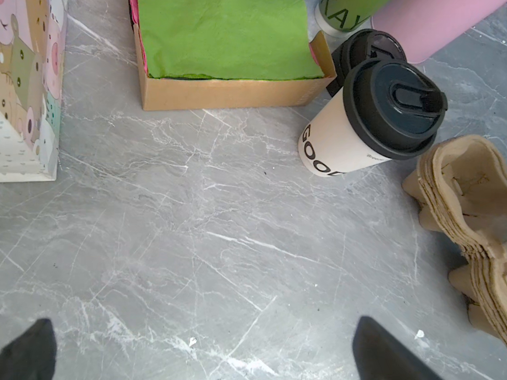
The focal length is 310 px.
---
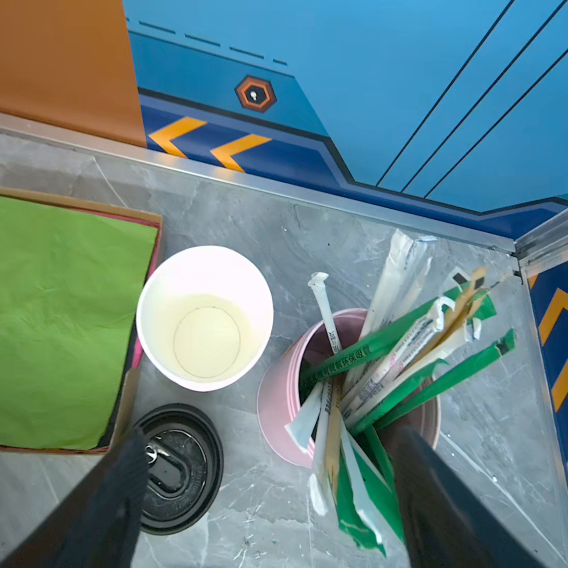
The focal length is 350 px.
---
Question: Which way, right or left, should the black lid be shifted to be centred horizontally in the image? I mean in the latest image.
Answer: right

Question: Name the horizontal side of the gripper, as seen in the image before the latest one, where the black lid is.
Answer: right

